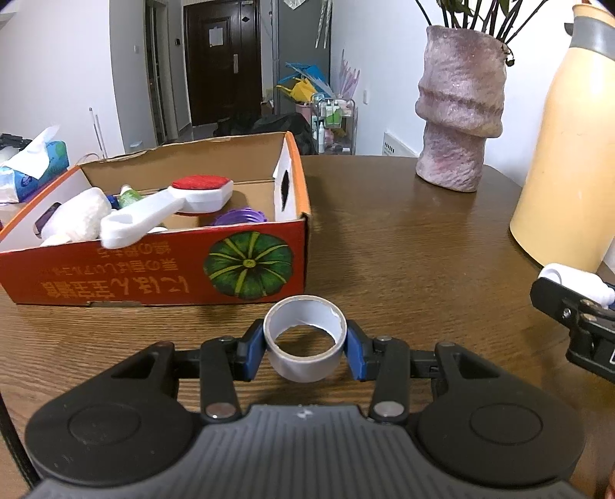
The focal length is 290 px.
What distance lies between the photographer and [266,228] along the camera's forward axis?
0.165 meters

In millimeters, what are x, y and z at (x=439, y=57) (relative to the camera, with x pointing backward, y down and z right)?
(-278, -260, 173)

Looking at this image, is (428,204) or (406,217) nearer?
(406,217)

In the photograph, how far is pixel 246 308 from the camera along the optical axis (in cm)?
20.4

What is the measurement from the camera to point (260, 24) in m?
3.168

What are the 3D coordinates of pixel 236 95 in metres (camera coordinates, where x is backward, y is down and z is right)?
(-3.835, -2.473, -1.067)

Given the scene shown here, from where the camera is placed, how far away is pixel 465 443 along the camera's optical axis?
43 mm

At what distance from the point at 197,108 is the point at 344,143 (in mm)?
3192

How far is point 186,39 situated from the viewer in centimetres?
310.6

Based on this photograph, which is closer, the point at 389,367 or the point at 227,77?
the point at 389,367

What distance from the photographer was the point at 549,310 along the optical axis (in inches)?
4.64

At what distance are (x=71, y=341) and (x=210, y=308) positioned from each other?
127 millimetres

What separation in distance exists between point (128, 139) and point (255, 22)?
2.678 m

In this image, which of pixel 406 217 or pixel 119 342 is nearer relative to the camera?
pixel 119 342

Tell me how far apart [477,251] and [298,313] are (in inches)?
8.39

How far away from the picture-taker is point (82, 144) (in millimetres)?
1948

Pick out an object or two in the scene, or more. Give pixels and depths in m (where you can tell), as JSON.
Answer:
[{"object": "tissue box", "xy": [31, 173]}, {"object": "purple lid", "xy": [240, 217]}, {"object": "red cardboard box", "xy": [154, 282], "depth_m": 0.183}, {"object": "pink-grey vase", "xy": [459, 115], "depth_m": 0.300}, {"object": "white tape roll", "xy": [306, 367], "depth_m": 0.124}]

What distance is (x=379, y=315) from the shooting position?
19.9 cm
